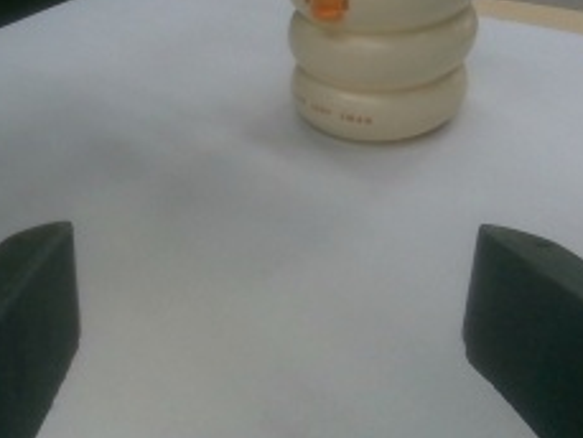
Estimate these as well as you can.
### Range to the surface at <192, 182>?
Approximately 305 mm.

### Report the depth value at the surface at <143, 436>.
Approximately 192 mm.

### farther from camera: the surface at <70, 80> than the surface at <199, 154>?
Yes.

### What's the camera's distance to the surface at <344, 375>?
Approximately 210 mm.

